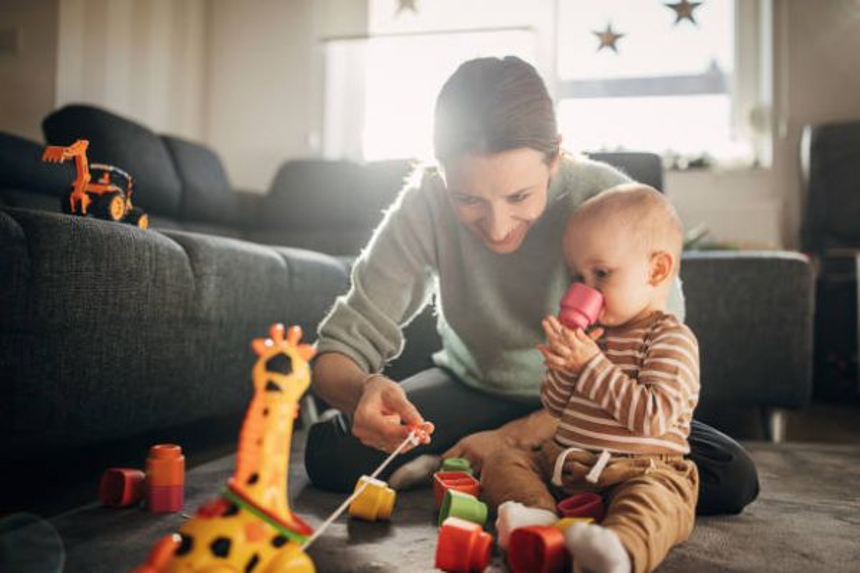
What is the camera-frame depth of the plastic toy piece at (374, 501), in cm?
90.5
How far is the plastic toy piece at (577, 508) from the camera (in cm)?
81.1
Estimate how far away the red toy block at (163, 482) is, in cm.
93.7
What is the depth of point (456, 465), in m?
1.005
